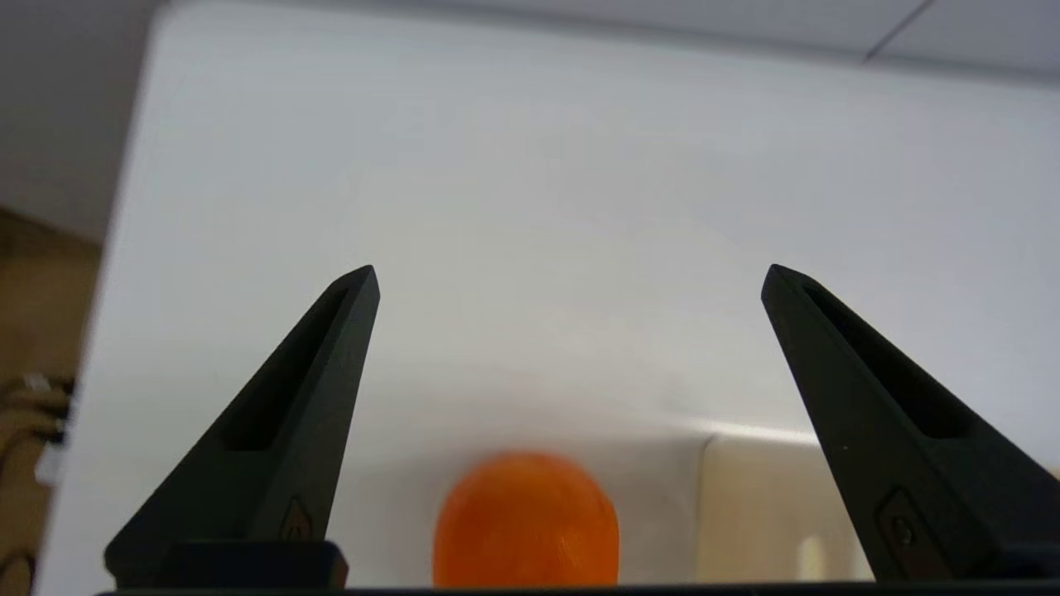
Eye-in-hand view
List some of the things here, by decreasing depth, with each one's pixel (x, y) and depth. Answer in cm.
- beige plastic tray: [768, 511], 26.4 cm
- orange ball: [515, 520], 18.7 cm

